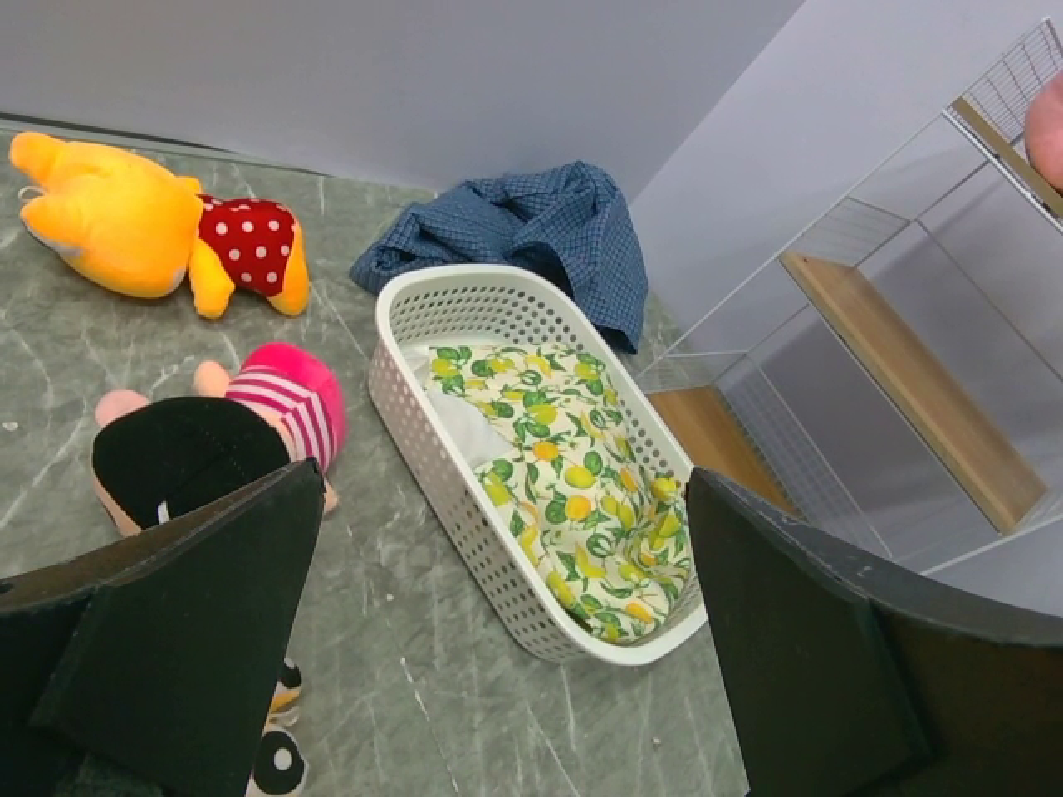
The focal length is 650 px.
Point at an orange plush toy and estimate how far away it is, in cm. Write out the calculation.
Position in the image: (135, 224)
Opposite edges: (135, 296), (175, 176)
Span in pixels = √((175 - 135)² + (296 - 176)²) = 126 px
Actual span ≈ 9.0 cm
Depth = focal length · actual span / span in pixels = 650 · 9.0 / 126 = 46.4 cm
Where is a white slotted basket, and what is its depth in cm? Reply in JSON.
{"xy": [449, 306], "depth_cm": 59.5}
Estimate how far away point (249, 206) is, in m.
0.500
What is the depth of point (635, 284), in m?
0.817
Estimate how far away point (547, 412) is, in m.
0.555
